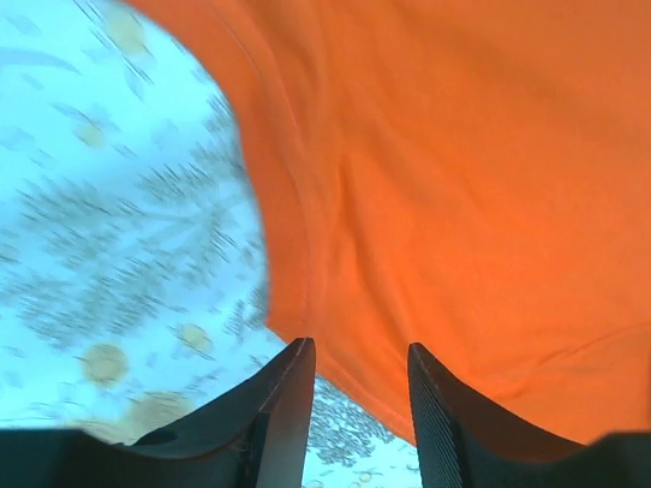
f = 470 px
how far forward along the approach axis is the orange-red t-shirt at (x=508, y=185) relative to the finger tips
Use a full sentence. The orange-red t-shirt at (x=508, y=185) lies ahead of the gripper tips, along the gripper axis, by 0.100 m.
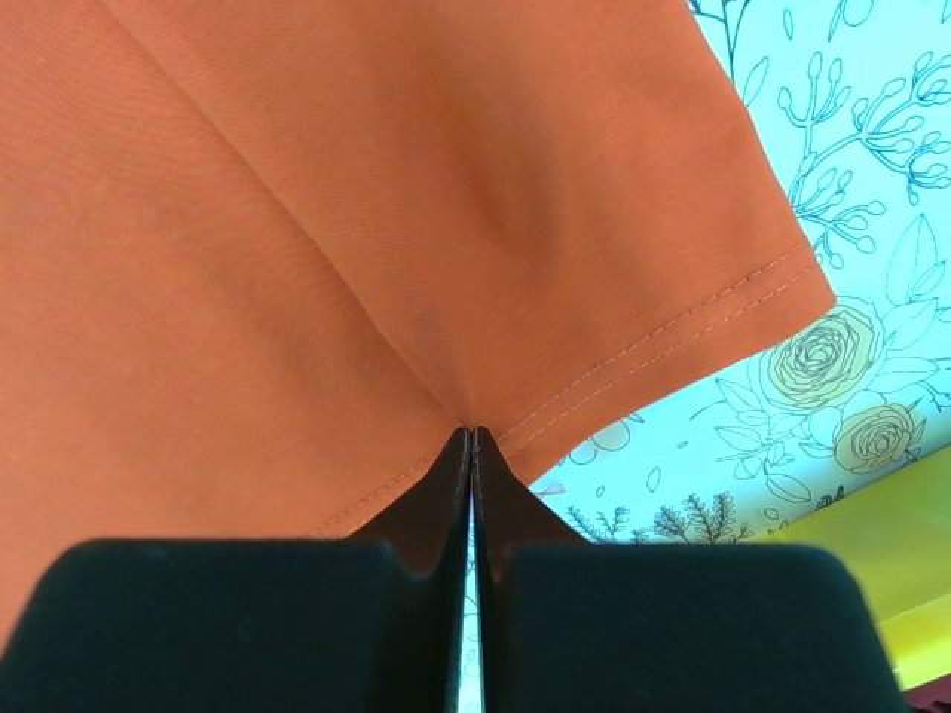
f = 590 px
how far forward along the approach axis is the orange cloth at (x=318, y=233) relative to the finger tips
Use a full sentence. The orange cloth at (x=318, y=233) lies ahead of the gripper tips, along the gripper axis, by 0.031 m.
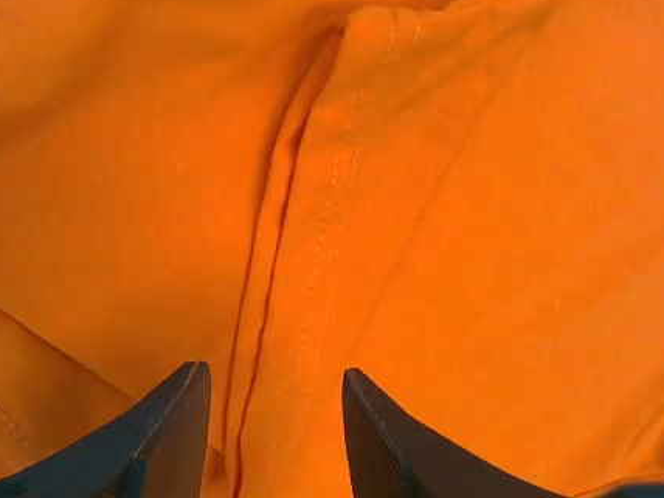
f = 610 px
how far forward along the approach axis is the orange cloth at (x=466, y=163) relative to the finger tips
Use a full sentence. The orange cloth at (x=466, y=163) lies ahead of the gripper tips, along the gripper axis, by 0.078 m.
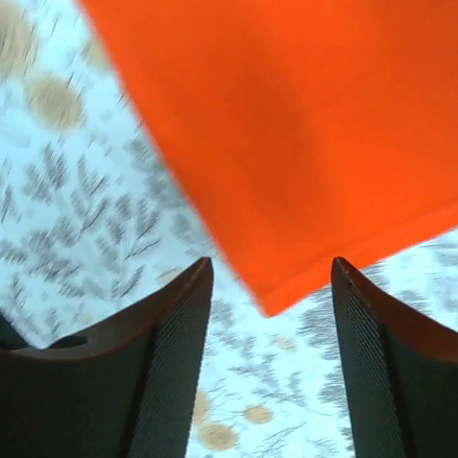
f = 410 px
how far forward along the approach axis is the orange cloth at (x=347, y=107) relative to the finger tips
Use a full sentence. The orange cloth at (x=347, y=107) lies ahead of the gripper tips, along the gripper axis, by 0.107 m.
